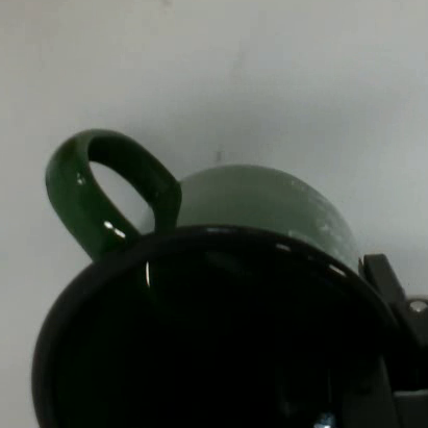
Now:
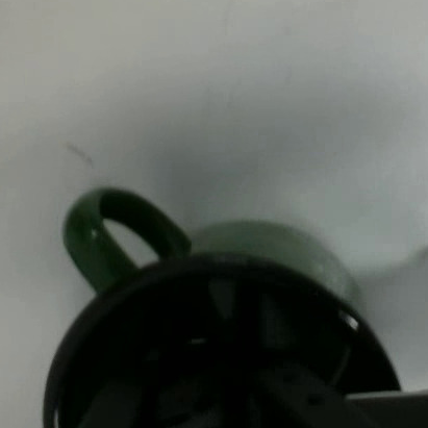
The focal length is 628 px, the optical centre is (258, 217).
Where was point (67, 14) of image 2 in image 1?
out of view
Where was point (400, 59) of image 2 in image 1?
out of view
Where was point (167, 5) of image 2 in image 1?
out of view
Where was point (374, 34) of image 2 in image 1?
out of view
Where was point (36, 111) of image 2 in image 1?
out of view
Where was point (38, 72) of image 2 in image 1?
out of view
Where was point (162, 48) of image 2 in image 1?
out of view
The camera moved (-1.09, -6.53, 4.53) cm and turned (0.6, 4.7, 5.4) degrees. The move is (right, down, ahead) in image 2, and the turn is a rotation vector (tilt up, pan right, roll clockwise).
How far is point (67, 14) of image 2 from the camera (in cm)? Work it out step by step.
Match in image 1: out of view, so can't triangulate
Depth ≈ 20.5 cm
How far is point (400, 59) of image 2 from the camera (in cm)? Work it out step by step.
Match in image 1: out of view, so can't triangulate
Depth ≈ 19.7 cm
